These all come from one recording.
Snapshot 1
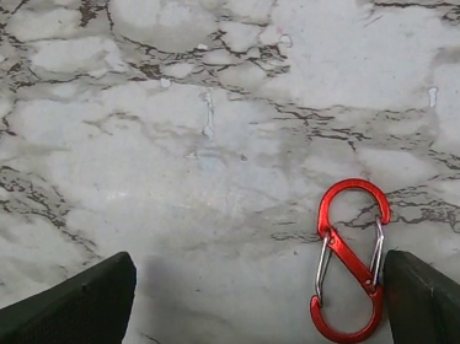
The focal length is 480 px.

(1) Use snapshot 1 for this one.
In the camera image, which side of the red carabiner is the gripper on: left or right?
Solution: Left
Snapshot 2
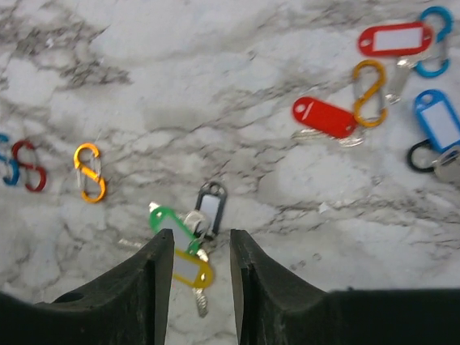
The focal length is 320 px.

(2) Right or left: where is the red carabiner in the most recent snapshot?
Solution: Left
